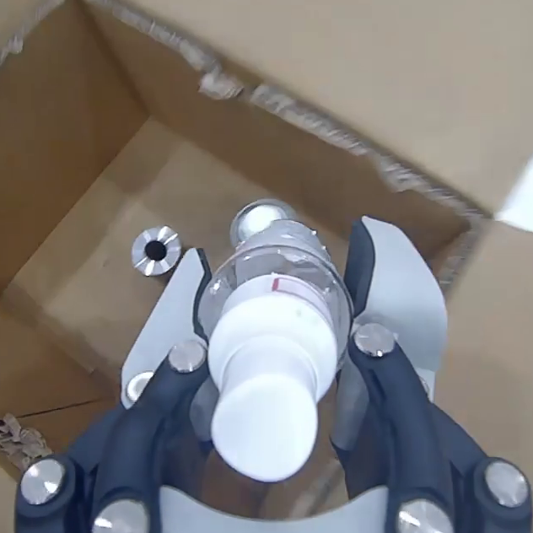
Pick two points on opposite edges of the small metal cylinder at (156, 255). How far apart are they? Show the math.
Real span ≈ 3.9 cm
Endpoints: (156, 227), (156, 276)
Apparent span = 276 - 227 = 49 px
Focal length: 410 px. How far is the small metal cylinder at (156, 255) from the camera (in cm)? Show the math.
Depth = focal length · real span / apparent span = 410 · 3.9 / 49 = 32.6 cm
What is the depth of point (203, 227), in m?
0.371
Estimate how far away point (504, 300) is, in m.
0.178
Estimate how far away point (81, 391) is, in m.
0.302
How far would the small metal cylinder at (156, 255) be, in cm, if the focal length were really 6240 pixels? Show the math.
Depth = focal length · real span / apparent span = 6240 · 3.9 / 49 = 496.7 cm
